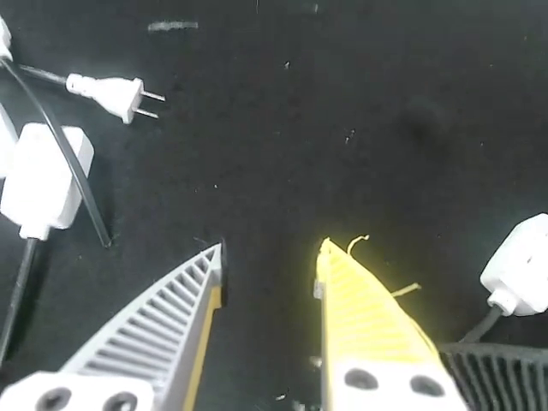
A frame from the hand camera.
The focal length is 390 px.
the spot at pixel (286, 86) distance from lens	24.3 cm
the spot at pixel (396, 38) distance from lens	27.1 cm
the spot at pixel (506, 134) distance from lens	24.4 cm
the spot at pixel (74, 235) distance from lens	19.1 cm
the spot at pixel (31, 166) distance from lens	18.1 cm
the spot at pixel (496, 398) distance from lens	9.9 cm
